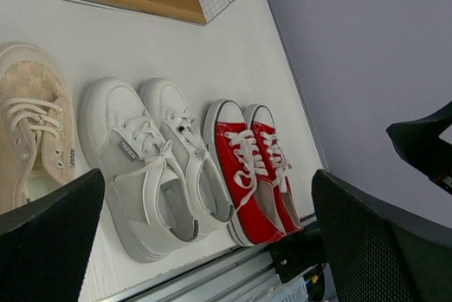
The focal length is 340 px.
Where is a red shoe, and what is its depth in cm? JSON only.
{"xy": [255, 225], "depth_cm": 53.2}
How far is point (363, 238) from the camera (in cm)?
9.9
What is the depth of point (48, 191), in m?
0.334
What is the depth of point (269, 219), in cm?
53.8
